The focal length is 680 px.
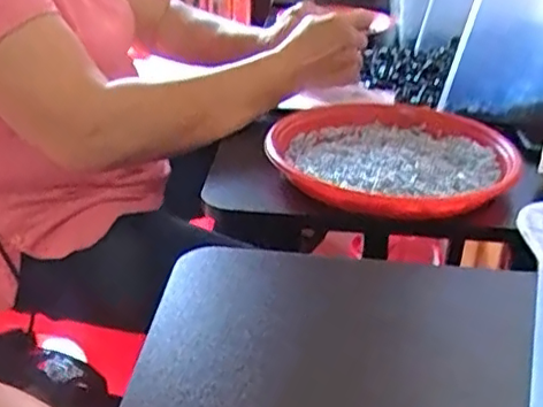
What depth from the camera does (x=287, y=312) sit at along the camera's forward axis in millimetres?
513

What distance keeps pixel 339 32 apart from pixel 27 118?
362 mm

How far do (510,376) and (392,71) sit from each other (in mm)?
563

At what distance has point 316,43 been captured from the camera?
0.801 m

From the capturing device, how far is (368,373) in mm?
504

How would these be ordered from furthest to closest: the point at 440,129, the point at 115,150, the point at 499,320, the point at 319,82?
the point at 319,82, the point at 440,129, the point at 115,150, the point at 499,320

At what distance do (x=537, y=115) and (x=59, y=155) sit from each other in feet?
1.779

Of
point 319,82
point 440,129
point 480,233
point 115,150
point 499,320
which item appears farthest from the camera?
point 319,82

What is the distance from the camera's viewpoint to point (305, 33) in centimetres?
81.7

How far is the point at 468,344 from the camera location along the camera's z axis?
1.579ft

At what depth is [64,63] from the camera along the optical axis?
26.82 inches

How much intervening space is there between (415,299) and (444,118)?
0.311 meters

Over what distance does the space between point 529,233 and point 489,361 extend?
21.6cm

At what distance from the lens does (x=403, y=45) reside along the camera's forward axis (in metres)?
1.084

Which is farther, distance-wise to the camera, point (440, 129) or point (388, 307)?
point (440, 129)

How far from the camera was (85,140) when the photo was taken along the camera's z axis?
663mm

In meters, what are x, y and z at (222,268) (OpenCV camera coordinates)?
(-0.037, 0.050, 0.518)

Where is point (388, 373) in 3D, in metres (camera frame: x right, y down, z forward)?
(0.086, 0.125, 0.499)

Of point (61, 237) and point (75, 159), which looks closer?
point (75, 159)

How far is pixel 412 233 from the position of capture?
59.3 cm

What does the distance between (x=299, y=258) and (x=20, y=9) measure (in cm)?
41.2

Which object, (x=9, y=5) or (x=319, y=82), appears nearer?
(x=9, y=5)

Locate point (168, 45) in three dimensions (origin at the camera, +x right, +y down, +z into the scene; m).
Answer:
(-0.162, -0.249, 1.068)
